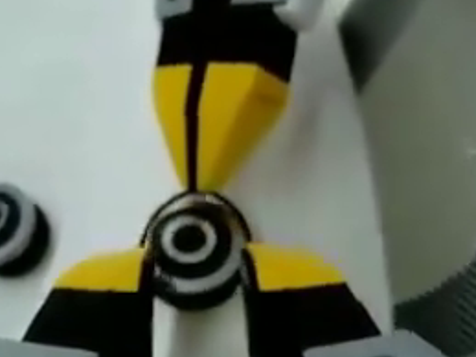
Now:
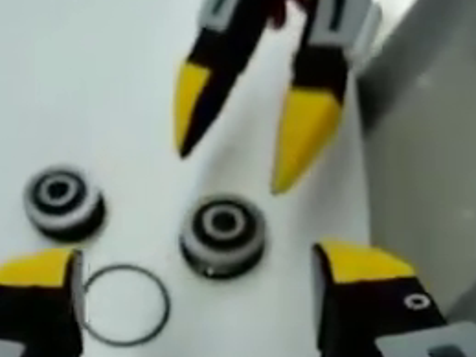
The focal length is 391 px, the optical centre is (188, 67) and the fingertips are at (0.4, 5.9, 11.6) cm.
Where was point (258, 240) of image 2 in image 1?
[236, 254]
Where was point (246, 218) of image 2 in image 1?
[217, 229]
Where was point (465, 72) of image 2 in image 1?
[456, 6]
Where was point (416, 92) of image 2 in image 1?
[405, 34]
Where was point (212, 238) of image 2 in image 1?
[177, 262]
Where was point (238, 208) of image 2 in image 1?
[204, 218]
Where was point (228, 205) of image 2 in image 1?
[191, 215]
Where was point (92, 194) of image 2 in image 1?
[27, 217]
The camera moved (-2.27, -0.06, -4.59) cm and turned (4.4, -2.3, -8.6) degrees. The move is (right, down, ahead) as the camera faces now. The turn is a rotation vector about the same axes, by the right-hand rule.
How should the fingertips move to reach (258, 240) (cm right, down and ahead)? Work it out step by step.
Same point in image 1: (236, 254)
Lens distortion: significant, but it mostly cancels in the depth
With the camera's turn undone = (236, 254) rotated by (-4.4, 2.3, 8.6) degrees = (222, 300)
Disparity in y = 300 - 240 = 60 px
Pixels from centre = 300 - 67 = 233 px
Depth = (focal length * move down - pixels from centre * move ahead) / disparity = (391 * (-0.06) - 233 * (-4.59)) / 60 = (-23.46 - (-1069.47)) / 60 = 1046.01 / 60 = 17.4 cm
Right of the camera: about 3.4 cm
Down from the camera: about 8.4 cm
Offset = (right, down, depth) - fingertips = (3.4, 8.4, 17.4) - (0.4, 5.9, 11.6) = (3.0, 2.5, 5.8) cm
Would the fingertips close on that exact spot? no
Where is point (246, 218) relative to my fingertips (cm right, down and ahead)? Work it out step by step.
Same point in image 1: (217, 229)
Lens distortion: significant, but it mostly cancels in the depth
With the camera's turn undone = (217, 229) rotated by (-4.4, 2.3, 8.6) degrees = (206, 270)
Disparity in y = 270 - 218 = 52 px
Pixels from centre = 270 - 67 = 203 px
Depth = (focal length * move down - pixels from centre * move ahead) / disparity = (391 * (-0.06) - 203 * (-4.59)) / 52 = (-23.46 - (-931.77)) / 52 = 908.31 / 52 = 17.5 cm
Right of the camera: about 2.8 cm
Down from the camera: about 7.2 cm
Offset = (right, down, depth) - fingertips = (2.8, 7.2, 17.5) - (0.4, 5.9, 11.6) = (2.4, 1.3, 5.9) cm
Would the fingertips close on that exact spot? no
